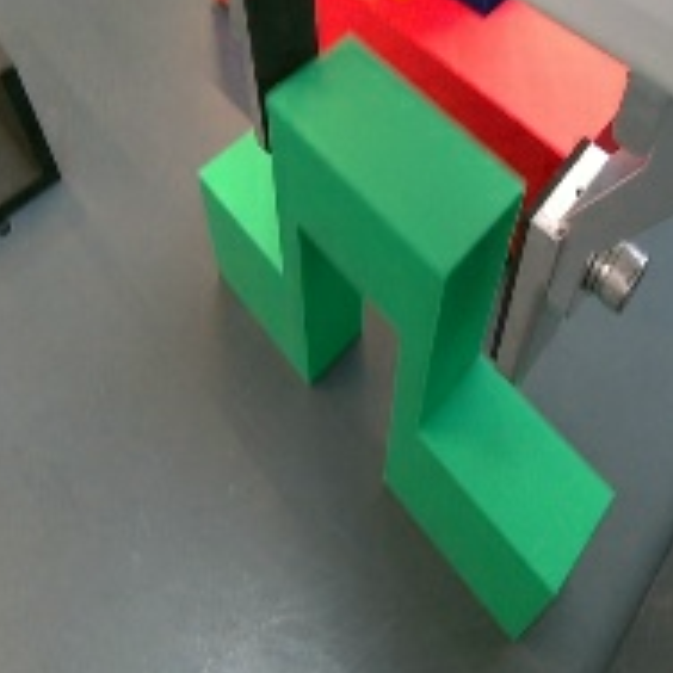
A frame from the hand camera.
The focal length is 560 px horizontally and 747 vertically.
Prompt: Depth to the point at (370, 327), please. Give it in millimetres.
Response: 234 mm

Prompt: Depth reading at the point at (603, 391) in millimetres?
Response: 220 mm

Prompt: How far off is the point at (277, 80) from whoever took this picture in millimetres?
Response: 156 mm

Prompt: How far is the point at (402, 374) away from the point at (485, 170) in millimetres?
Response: 47 mm

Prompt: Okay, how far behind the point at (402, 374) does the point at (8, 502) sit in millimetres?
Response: 50 mm

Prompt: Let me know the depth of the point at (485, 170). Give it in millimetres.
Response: 132 mm

